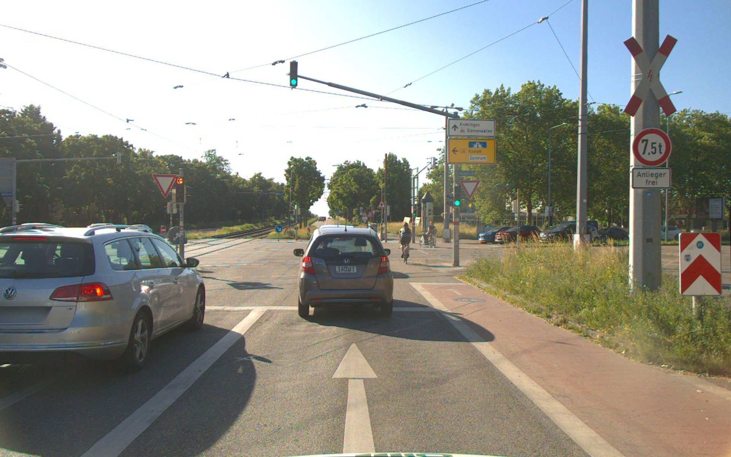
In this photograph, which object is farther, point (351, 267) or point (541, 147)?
point (541, 147)

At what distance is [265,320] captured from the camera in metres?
10.2

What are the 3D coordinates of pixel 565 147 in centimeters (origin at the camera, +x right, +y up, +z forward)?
(2215, 847, 7026)

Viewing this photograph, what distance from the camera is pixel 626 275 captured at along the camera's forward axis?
11213 millimetres

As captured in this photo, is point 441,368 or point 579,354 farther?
point 579,354

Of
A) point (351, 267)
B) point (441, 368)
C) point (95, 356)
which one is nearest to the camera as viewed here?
point (95, 356)

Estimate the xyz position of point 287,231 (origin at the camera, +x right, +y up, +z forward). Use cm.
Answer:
(-802, -62, 5855)

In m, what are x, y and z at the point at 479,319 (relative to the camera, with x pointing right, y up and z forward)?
(1.88, -1.57, 10.68)

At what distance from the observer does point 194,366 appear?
269 inches

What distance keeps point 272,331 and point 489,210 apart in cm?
6603

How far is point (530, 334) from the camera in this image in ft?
30.2

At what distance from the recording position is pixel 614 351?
805cm

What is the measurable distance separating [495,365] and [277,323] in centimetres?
401

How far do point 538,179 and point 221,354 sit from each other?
6507cm

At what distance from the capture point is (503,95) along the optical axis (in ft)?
238

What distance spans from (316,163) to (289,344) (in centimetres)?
7197

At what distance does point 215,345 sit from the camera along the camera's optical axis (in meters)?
8.20

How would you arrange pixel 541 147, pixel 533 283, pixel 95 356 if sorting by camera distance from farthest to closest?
pixel 541 147
pixel 533 283
pixel 95 356

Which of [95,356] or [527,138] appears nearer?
[95,356]

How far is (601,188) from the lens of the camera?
74.1m

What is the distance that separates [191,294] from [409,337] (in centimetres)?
312

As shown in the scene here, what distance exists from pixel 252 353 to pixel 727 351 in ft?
18.6

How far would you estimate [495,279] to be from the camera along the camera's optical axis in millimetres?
15684
